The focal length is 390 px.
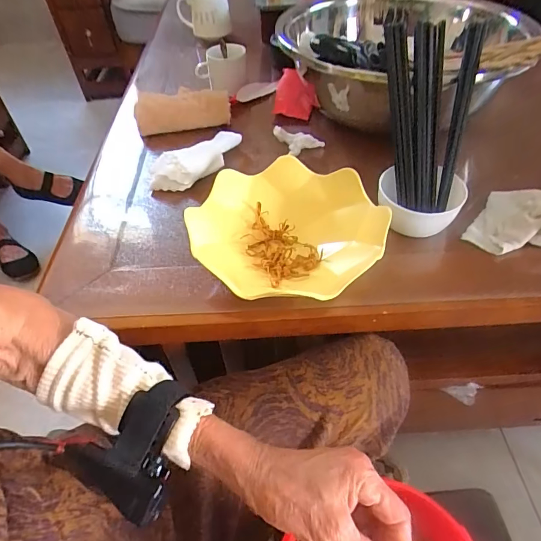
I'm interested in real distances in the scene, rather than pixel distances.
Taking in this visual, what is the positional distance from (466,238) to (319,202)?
175 mm

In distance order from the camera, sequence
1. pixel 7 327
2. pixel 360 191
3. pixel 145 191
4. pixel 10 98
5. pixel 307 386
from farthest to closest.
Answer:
pixel 10 98, pixel 145 191, pixel 360 191, pixel 307 386, pixel 7 327

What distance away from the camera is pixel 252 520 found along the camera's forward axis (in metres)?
0.38

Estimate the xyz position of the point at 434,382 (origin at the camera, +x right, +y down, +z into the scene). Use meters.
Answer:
(0.235, 0.160, 0.563)

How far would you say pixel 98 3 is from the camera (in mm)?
1538

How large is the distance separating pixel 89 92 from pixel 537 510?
2.33 meters

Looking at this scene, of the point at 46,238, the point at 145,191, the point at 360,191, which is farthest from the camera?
the point at 46,238

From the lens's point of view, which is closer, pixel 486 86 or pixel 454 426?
pixel 486 86

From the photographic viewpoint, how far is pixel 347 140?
0.65 meters

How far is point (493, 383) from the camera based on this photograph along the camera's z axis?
57.4cm

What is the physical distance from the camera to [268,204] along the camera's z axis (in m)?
0.48

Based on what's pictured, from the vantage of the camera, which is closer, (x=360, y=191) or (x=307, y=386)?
(x=307, y=386)

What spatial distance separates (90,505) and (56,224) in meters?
1.41

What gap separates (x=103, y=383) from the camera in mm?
280

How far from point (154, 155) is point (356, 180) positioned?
0.32 metres

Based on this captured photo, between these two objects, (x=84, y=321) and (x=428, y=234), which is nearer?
(x=84, y=321)

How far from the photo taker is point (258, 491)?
254 millimetres

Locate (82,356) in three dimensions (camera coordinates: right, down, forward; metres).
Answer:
(-0.137, 0.063, 0.285)

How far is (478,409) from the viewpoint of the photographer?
620mm

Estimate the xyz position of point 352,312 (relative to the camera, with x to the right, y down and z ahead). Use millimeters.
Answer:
(84, 43, 401)

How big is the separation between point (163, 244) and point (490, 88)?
1.635ft

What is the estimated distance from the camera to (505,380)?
568 millimetres

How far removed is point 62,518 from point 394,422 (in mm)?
297
